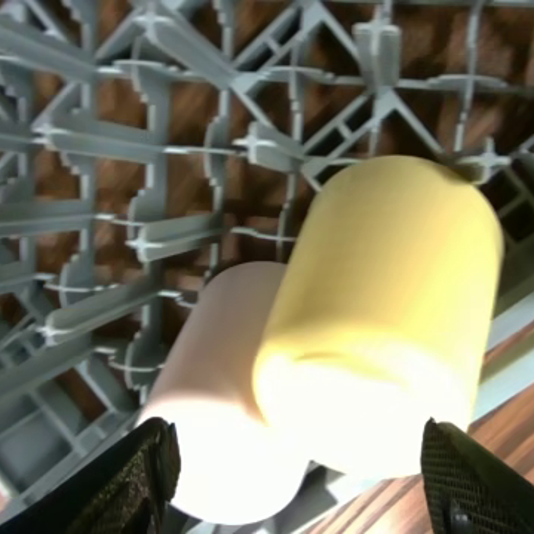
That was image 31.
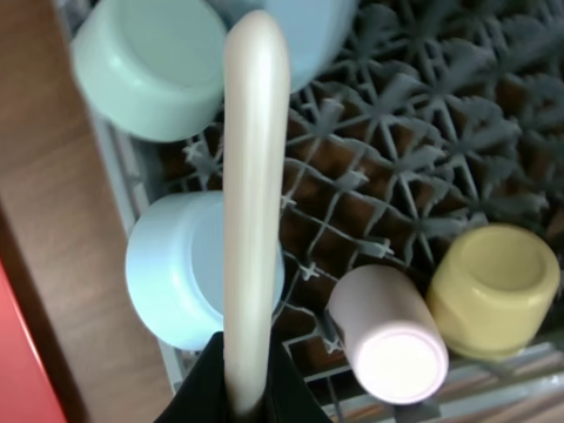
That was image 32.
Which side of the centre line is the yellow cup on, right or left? Right.
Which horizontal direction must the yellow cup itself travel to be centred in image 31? Left.
